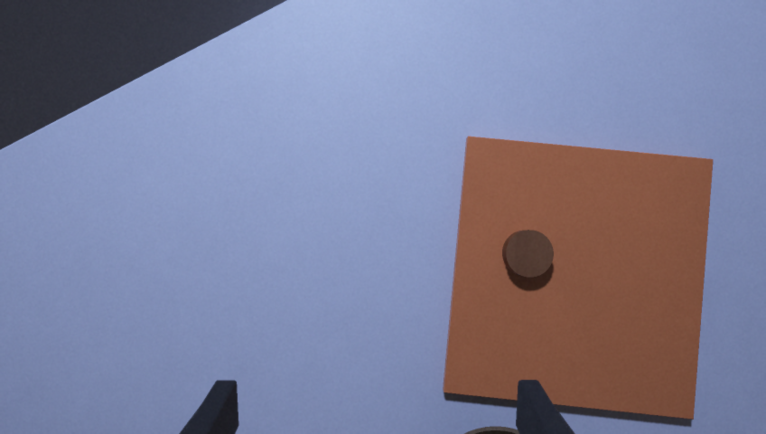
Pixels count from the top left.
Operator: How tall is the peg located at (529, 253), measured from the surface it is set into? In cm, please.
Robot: 1.2
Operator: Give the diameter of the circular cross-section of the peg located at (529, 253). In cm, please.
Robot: 3.0
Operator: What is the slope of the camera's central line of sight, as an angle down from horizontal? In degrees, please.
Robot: 87
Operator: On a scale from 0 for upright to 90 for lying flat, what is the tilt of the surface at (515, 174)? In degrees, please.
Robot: 90
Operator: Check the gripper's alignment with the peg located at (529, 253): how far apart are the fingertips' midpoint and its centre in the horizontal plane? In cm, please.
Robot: 9.6
